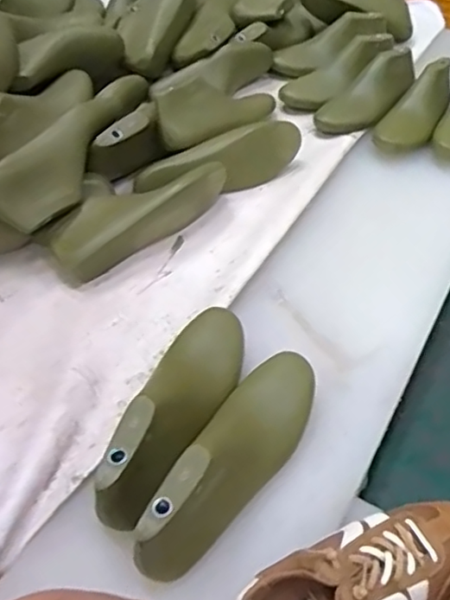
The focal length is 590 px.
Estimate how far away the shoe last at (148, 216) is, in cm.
77.4
